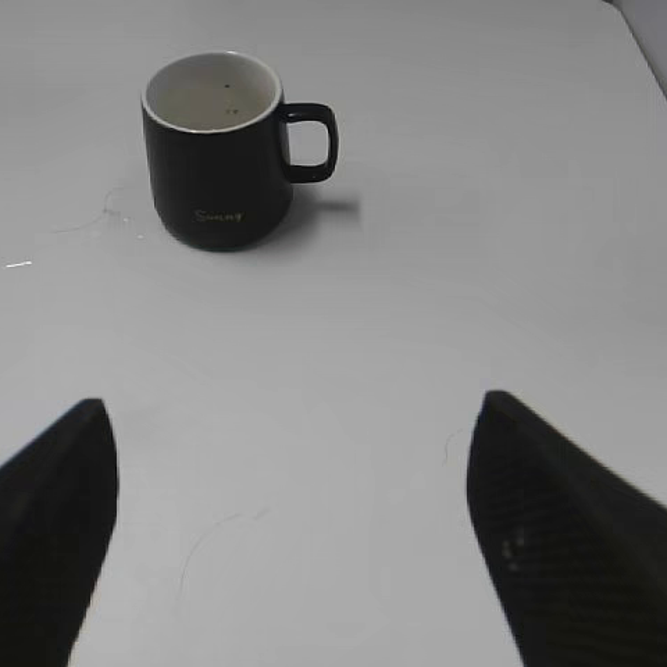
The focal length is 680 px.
### Checking: how far is the black mug from my camera right now?
Its depth is about 36.8 cm.

### Judging by the image, how wide do you think the black mug is?
My estimate is 11.2 cm.

